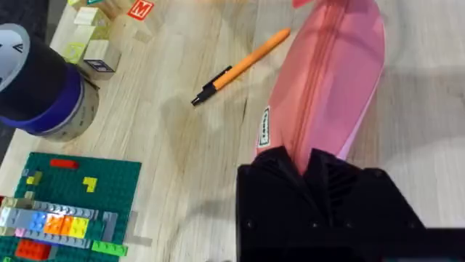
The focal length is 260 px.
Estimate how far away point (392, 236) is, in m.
0.099
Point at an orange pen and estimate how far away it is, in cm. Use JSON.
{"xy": [240, 67], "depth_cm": 30.6}
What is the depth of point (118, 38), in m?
0.374
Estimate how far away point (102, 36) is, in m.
0.366
